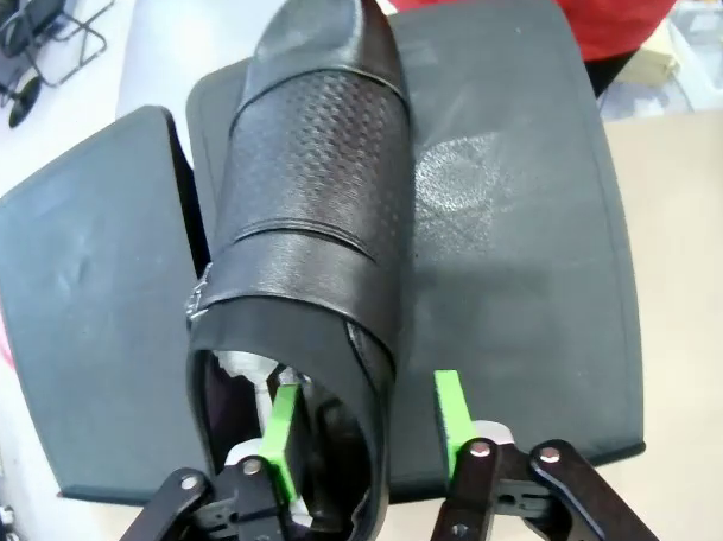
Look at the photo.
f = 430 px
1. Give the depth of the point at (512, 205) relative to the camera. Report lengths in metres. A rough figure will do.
0.19 m.
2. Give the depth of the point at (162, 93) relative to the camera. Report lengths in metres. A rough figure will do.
1.60 m.
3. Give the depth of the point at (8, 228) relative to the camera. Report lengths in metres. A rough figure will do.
0.26 m.
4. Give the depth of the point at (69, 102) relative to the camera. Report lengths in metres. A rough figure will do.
1.75 m.
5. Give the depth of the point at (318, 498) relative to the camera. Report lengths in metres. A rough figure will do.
0.15 m.
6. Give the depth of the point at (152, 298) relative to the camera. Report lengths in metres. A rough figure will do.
0.23 m.
